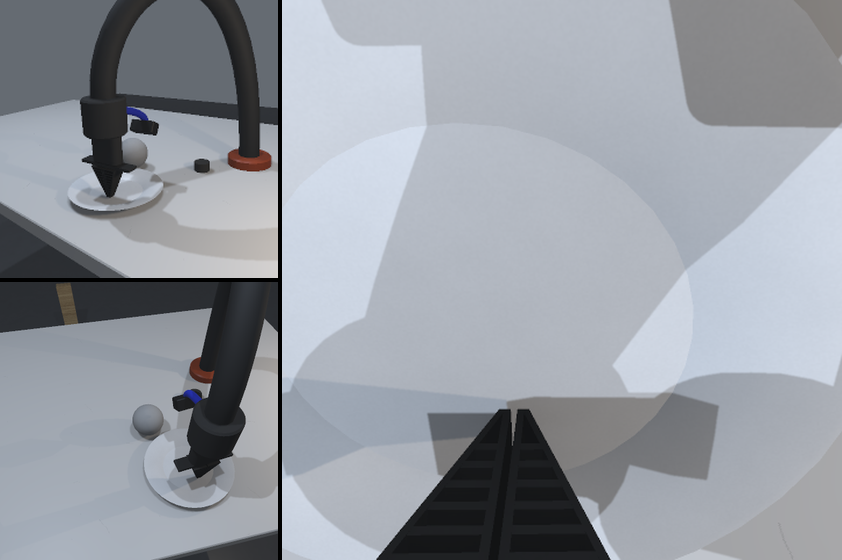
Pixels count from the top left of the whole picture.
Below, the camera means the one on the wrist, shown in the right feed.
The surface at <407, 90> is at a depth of 8 centimeters.
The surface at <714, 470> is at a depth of 13 centimeters.
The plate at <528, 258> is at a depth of 10 centimeters.
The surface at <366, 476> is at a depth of 13 centimeters.
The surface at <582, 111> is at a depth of 9 centimeters.
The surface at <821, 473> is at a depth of 14 centimeters.
